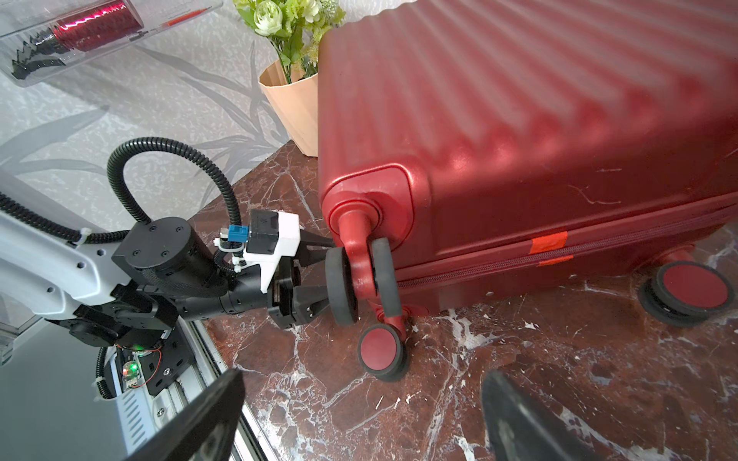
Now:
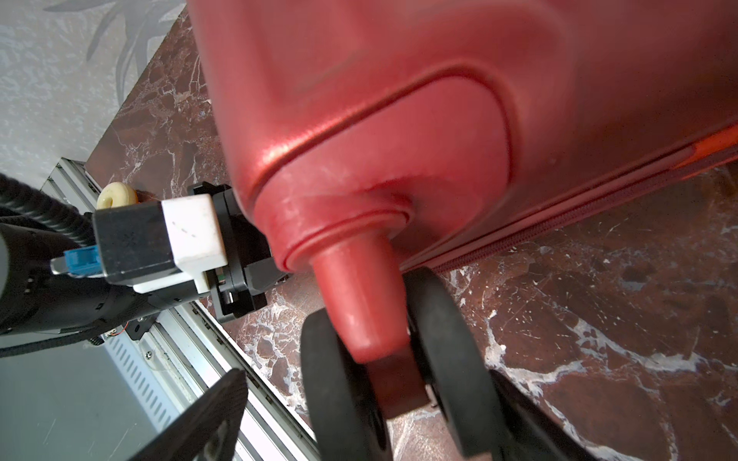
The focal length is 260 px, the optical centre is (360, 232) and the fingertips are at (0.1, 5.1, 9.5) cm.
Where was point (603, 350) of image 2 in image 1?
[588, 439]
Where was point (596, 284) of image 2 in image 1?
[572, 376]
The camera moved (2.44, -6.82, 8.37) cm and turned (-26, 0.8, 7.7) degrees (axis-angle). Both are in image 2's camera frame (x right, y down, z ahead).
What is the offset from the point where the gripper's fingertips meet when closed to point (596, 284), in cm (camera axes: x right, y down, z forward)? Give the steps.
Same point in image 1: (572, 376)
Lens distortion: small, but non-square pixels can throw off triangulation
Depth ≈ 23.6 cm
Right of the camera ≈ 21.6 cm
Down from the camera ≈ 4.4 cm
Offset = (right, down, depth) − fingertips = (21.6, 4.4, 23.6) − (0.1, 5.1, 9.5) = (21.5, -0.7, 14.1) cm
If I closed now, would that point be between the fingertips? no
